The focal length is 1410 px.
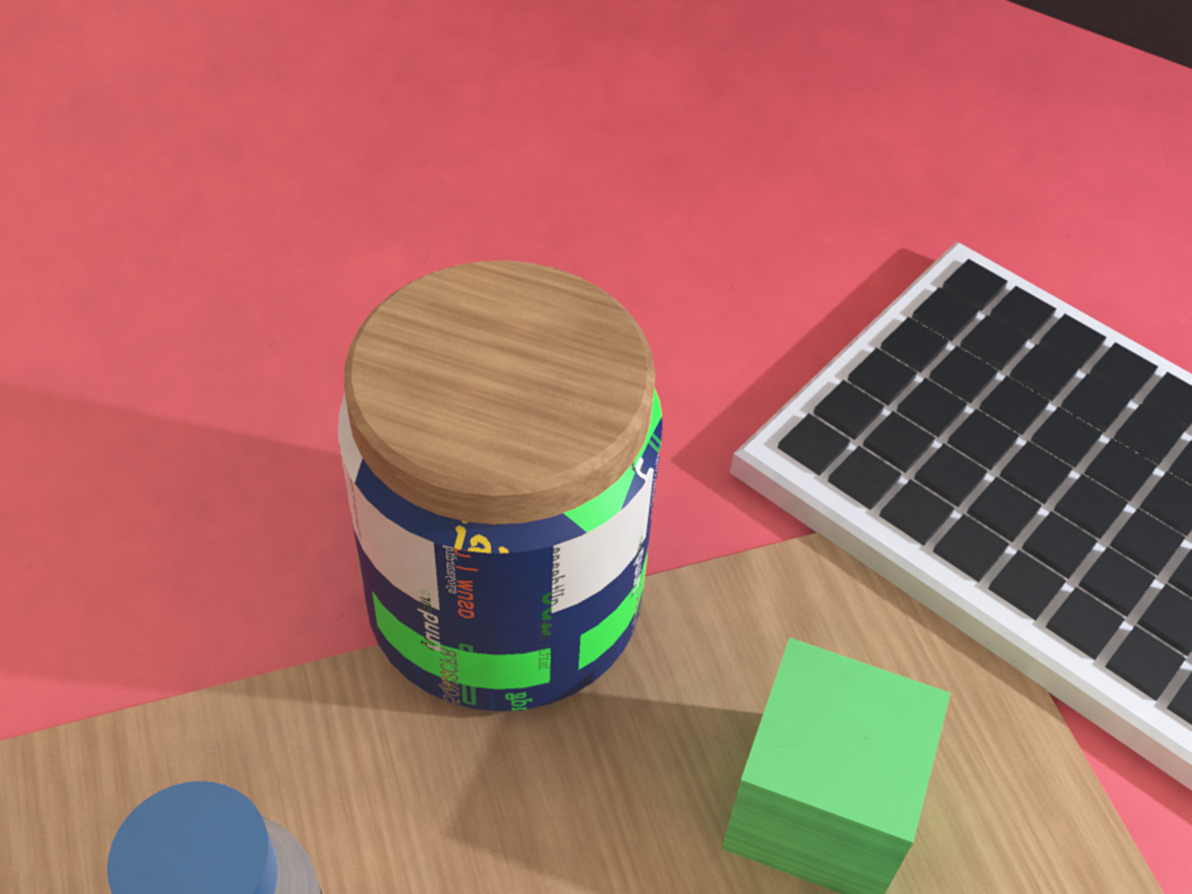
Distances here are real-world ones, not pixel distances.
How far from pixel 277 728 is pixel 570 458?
0.13 m

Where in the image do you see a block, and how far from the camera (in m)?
[836,772], 0.337 m

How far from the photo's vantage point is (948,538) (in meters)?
0.41

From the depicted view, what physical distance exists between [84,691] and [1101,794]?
28.1 centimetres

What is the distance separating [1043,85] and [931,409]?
20.5 centimetres

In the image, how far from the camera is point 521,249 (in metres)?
0.51

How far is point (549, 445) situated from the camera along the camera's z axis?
317 mm

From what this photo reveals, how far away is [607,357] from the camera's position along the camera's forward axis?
33.4cm

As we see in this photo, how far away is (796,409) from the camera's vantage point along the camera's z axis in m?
0.45

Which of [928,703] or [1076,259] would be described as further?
[1076,259]

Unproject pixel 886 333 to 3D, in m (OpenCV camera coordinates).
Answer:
(0.097, -0.038, 0.469)

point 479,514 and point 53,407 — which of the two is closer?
point 479,514

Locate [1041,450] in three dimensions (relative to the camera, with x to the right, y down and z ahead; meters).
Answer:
(0.138, 0.001, 0.436)

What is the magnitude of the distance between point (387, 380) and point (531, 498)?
45 mm

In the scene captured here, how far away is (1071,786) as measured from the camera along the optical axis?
1.256 feet

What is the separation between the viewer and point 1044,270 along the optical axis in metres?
0.51

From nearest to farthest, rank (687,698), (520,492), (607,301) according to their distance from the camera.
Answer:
(520,492)
(607,301)
(687,698)

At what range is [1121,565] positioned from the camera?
411 mm
